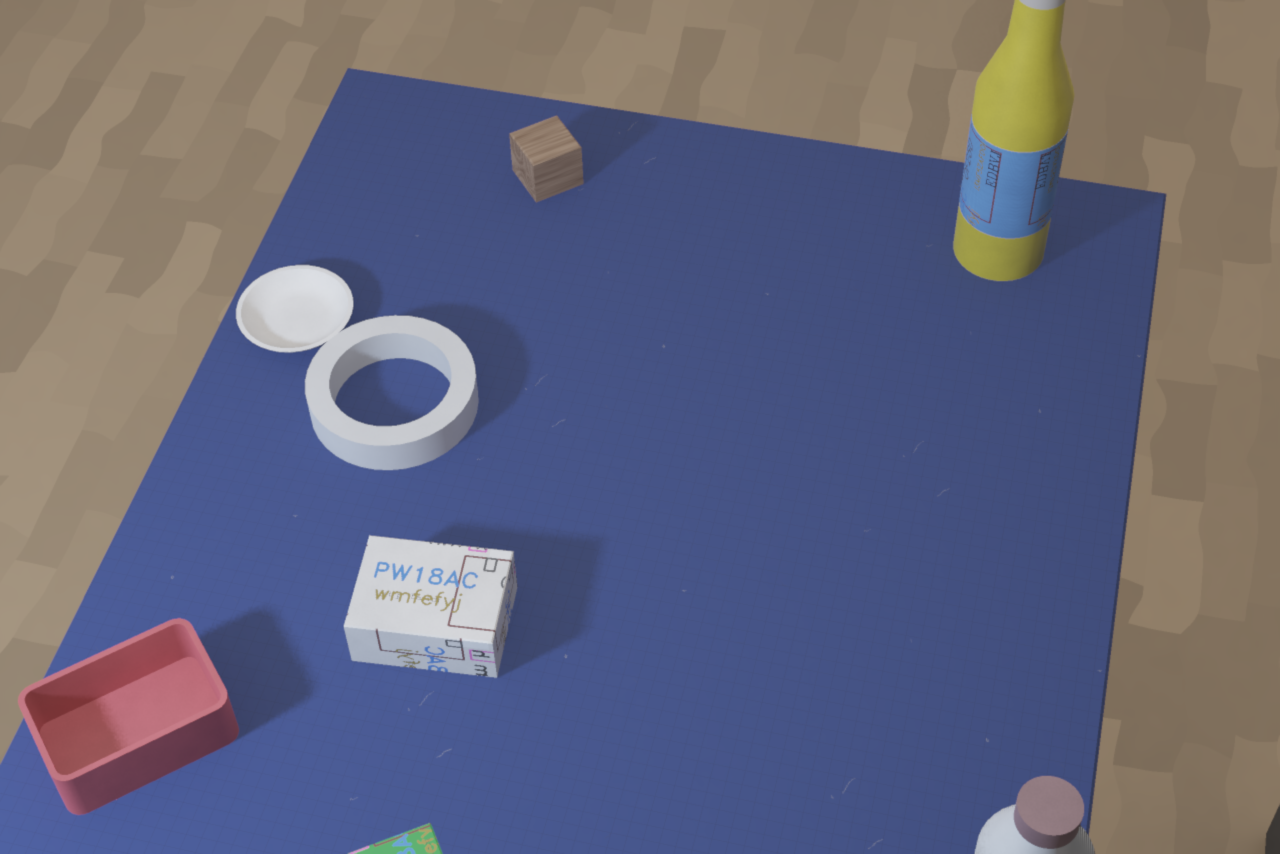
Query: In terms of distance from the camera, by what margin does the block at x=546, y=158 exceed the point at x=365, y=611?
A. 0.7 feet
B. 0.5 feet
C. 0.3 feet
D. 0.4 feet
Result: A
Query: In terms of distance from the camera, by what margin does the bowl at x=294, y=308 exceed the tray at x=129, y=715?
A. 2.2 feet
B. 0.3 feet
C. 1.2 feet
D. 0.6 feet
Result: D
Query: In terms of distance from the camera, by what margin does the point at x=1034, y=268 exceed the point at x=195, y=738?
A. 0.8 feet
B. 0.5 feet
Result: A
Query: From where the camera is, is the point at x=1071, y=357 the more distant one compared to the point at x=30, y=695?
A. No
B. Yes
Result: B
